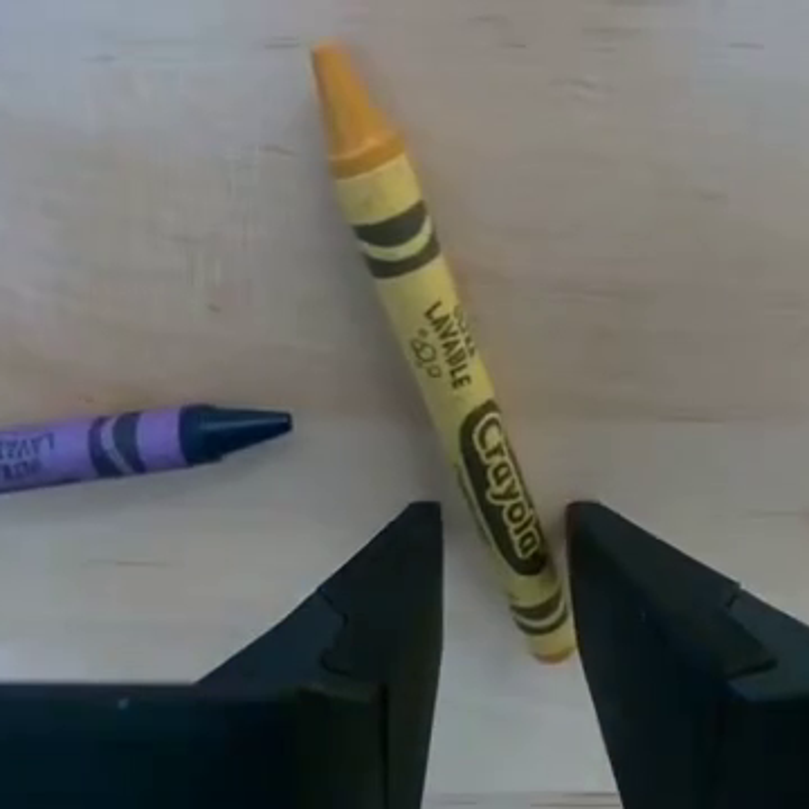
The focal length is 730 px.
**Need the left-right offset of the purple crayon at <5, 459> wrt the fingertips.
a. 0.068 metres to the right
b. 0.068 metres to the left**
b.

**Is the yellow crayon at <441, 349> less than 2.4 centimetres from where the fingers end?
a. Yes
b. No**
b.

